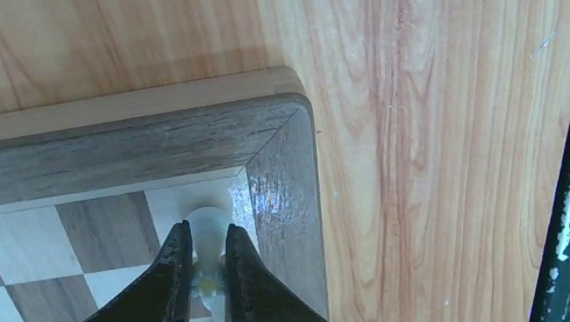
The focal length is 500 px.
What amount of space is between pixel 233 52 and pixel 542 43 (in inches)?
4.00

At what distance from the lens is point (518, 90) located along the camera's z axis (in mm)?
186

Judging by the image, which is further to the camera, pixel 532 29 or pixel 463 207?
pixel 463 207

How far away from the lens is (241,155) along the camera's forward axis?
0.155 meters

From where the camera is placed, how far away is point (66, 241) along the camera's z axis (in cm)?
16.1

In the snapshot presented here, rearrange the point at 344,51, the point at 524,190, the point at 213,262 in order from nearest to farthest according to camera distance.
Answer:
the point at 213,262 → the point at 344,51 → the point at 524,190

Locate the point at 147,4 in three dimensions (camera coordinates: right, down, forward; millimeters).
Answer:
(-42, -48, 151)

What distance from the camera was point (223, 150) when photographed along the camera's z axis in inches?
6.02

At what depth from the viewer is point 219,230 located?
0.156 meters

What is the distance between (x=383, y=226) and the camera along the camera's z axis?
8.24 inches

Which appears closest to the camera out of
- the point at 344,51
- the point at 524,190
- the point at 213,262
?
the point at 213,262

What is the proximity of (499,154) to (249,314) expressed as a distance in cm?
14.7

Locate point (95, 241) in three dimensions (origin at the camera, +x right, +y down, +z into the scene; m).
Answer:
(-0.064, 0.027, 0.163)

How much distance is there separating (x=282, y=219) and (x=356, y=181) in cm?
4.0

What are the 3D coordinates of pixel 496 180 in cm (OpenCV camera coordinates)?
(8.0, 0.8, 20.5)

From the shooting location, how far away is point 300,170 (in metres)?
0.161

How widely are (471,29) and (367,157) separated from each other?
54 millimetres

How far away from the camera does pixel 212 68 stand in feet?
0.541

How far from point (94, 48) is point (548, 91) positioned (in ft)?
0.508

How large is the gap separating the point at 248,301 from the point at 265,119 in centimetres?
7.2

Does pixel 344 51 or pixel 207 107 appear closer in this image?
pixel 207 107

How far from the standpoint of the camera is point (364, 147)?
189 mm

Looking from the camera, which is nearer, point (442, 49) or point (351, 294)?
point (442, 49)
